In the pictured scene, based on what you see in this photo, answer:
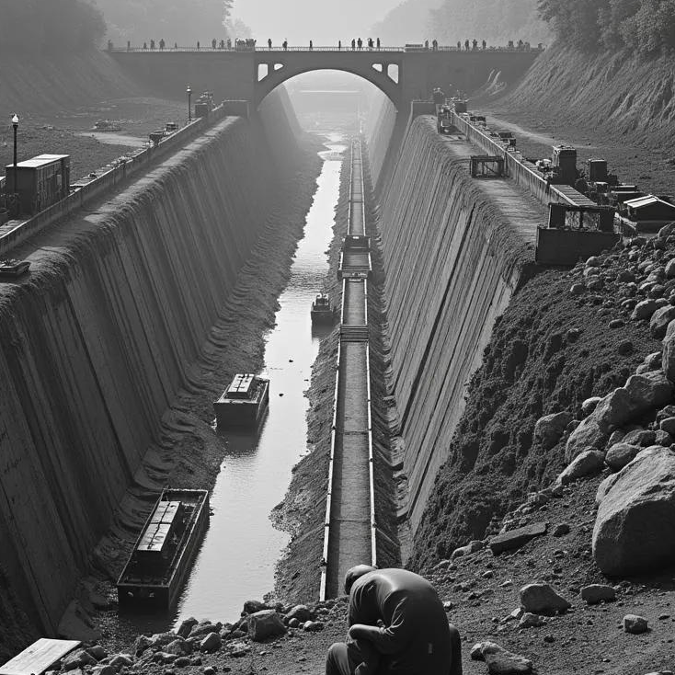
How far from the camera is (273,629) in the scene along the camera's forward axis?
19310 millimetres

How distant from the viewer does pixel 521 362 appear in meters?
33.0

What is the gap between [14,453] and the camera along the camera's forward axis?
31.4 m

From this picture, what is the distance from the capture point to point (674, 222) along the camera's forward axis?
3770 centimetres

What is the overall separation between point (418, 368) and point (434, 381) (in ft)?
12.7

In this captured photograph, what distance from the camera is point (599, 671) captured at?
1539cm

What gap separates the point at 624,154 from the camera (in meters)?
69.5

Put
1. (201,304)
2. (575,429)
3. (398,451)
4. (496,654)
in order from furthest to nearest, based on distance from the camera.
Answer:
(201,304) > (398,451) > (575,429) > (496,654)

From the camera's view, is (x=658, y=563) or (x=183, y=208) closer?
(x=658, y=563)

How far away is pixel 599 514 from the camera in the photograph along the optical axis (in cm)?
1888

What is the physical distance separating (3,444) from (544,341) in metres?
12.4

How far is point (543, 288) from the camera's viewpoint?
35407 millimetres

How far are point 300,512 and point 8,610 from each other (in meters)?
13.9

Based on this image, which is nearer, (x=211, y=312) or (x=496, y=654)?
(x=496, y=654)

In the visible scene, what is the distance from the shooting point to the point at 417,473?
126ft

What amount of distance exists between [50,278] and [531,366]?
15.0 metres

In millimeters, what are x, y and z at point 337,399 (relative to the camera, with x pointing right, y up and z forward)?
(-19, -2123, 47574)

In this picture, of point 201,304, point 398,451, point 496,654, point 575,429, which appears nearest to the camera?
point 496,654

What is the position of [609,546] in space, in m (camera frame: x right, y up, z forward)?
(3.51, -2.70, 18.17)

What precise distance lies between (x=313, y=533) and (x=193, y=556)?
10.7ft

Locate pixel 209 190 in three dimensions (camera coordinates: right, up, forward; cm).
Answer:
(-728, 832, 7817)

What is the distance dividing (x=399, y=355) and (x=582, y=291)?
831 inches

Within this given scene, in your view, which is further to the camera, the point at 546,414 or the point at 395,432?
the point at 395,432
